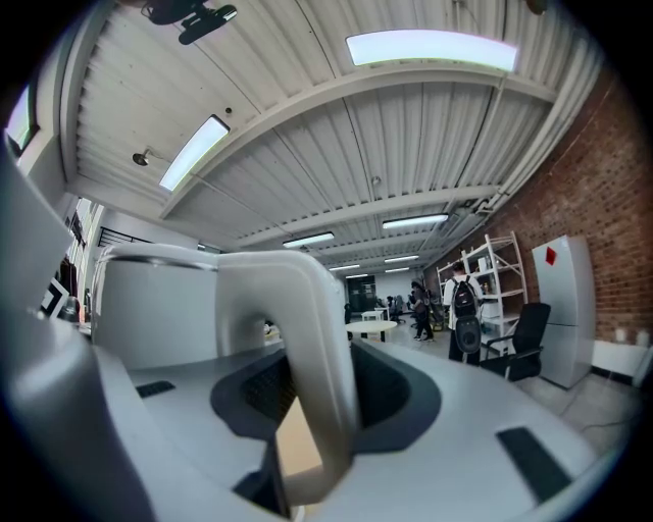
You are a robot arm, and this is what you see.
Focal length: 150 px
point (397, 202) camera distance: 241 cm
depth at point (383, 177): 200 cm
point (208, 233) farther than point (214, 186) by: 110 cm
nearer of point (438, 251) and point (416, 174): point (416, 174)
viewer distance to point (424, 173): 187 cm
